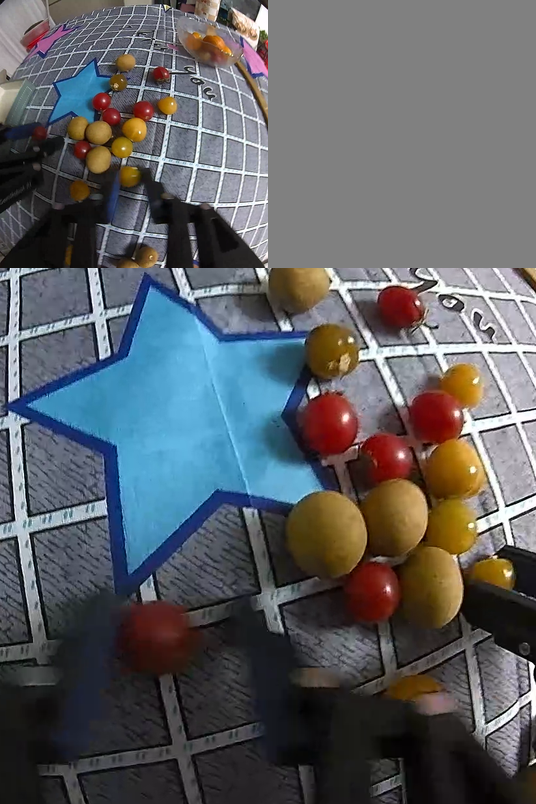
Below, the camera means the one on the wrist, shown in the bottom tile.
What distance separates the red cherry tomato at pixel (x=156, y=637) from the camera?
Around 10.5 centimeters
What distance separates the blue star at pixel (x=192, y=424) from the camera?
Around 13.9 centimeters
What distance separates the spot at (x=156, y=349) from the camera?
Around 14.2 centimeters
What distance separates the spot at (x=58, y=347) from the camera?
Around 13.3 centimeters
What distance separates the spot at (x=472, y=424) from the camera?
Around 17.1 centimeters
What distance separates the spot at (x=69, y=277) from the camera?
Around 14.1 centimeters
